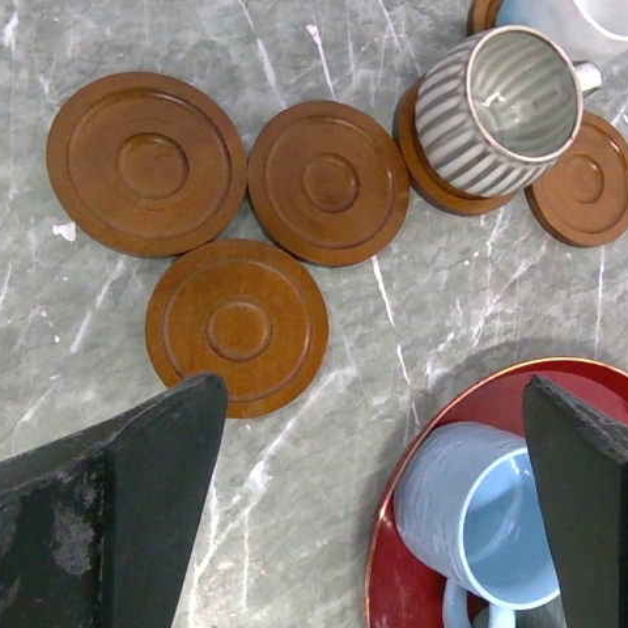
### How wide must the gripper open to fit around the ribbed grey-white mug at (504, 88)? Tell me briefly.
Around 0.096m, I'd say.

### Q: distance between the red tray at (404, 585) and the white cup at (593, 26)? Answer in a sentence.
They're about 0.379m apart.

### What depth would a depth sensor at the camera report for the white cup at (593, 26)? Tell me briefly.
Maybe 0.351m.

